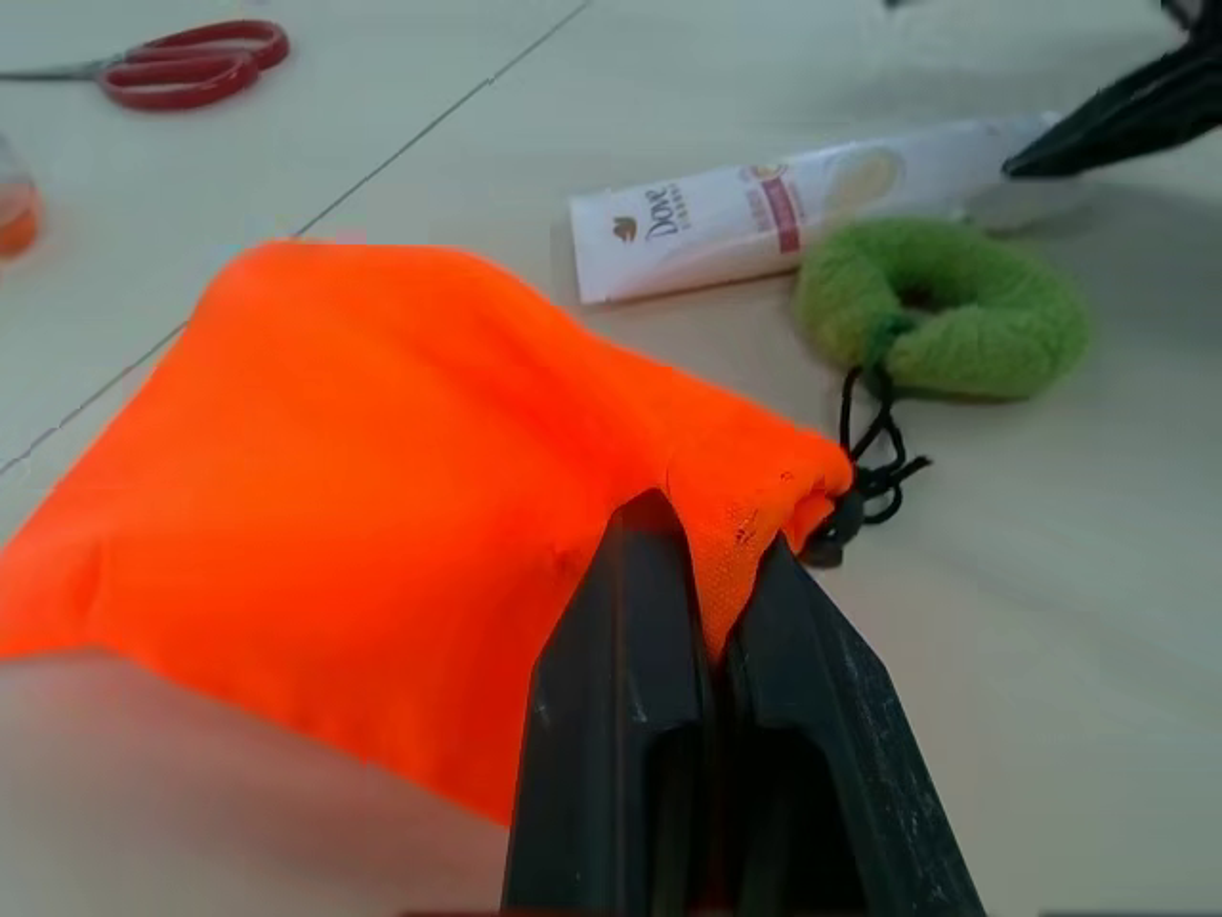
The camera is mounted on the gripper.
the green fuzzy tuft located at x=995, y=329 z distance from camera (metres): 0.186
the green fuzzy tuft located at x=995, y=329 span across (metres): 0.073
